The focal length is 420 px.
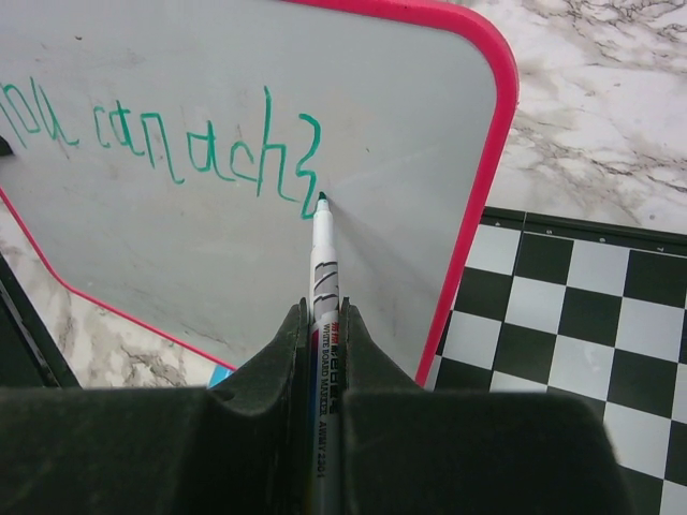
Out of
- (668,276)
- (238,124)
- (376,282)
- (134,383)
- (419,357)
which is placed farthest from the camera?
(134,383)

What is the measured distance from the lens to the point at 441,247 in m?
0.170

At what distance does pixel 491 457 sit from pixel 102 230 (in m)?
0.315

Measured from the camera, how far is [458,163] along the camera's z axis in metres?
0.143

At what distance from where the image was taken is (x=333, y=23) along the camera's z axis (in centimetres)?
13.1

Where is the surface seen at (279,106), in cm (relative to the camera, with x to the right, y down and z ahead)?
(-2.5, -5.8, 16.0)

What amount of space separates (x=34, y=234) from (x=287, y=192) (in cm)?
28.3

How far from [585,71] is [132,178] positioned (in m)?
0.371

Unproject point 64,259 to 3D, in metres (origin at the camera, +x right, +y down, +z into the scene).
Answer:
(-0.238, -0.001, 0.353)

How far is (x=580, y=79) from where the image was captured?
0.362 m

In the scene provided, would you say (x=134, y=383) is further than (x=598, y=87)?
Yes

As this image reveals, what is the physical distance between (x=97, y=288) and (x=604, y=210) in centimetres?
42.4

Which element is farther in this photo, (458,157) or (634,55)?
(634,55)

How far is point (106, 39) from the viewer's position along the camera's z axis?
17.6 cm

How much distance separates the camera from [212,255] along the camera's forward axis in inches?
9.77

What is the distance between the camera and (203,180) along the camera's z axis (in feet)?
0.681

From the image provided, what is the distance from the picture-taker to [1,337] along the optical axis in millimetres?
497

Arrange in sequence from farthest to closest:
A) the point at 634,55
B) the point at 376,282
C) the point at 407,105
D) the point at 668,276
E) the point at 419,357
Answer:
the point at 634,55, the point at 668,276, the point at 419,357, the point at 376,282, the point at 407,105

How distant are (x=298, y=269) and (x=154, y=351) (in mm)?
276

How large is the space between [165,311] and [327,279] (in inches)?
9.23

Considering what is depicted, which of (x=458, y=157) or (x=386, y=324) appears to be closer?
(x=458, y=157)

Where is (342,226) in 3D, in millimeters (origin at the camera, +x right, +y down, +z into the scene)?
(-2, -14, 186)

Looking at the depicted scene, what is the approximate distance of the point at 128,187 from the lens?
24.1 centimetres
